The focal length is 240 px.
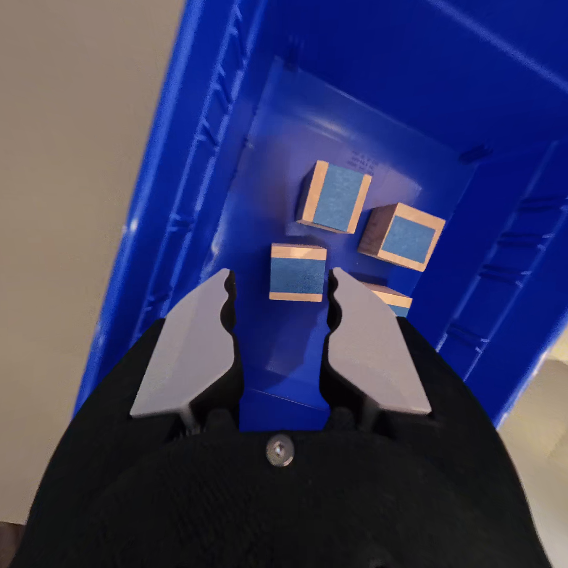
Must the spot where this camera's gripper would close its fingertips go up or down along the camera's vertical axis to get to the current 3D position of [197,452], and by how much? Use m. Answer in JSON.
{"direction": "down", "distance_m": 0.041}

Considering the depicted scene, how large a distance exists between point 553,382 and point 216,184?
390 mm

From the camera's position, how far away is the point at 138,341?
0.082 m

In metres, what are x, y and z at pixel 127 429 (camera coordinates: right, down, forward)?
(-0.038, 0.035, 0.058)

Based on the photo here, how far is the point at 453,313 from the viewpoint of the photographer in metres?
0.176

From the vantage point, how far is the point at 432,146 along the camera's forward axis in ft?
0.634

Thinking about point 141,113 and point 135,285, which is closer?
point 135,285

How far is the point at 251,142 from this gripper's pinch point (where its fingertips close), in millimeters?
112

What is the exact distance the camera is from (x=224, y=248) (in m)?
0.199

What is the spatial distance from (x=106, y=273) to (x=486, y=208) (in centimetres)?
30.5

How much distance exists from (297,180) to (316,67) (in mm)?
74

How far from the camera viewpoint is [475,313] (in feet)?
0.534

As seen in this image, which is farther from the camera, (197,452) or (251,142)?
(251,142)

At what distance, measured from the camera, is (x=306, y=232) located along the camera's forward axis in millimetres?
202

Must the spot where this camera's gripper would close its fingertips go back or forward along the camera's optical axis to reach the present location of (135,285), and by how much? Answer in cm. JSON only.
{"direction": "back", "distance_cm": 3.1}

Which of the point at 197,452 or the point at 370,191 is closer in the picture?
the point at 197,452

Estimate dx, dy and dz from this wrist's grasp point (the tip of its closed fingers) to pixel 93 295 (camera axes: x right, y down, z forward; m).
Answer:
(-0.160, 0.016, 0.056)

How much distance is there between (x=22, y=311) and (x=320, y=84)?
301mm

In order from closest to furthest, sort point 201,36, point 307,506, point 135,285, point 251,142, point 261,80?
point 307,506, point 201,36, point 135,285, point 261,80, point 251,142

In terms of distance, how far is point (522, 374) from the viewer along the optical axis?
5.15 inches

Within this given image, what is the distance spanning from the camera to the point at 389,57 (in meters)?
0.141

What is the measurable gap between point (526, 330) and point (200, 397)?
17.4 centimetres

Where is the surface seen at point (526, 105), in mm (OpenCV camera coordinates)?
(139, -102, 137)

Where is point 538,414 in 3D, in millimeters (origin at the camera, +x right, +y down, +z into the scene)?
(283, 145, 265)

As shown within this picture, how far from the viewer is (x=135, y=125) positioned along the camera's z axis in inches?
6.97

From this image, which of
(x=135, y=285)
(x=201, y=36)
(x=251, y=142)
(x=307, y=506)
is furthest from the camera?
(x=251, y=142)

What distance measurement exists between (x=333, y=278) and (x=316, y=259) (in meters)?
0.051
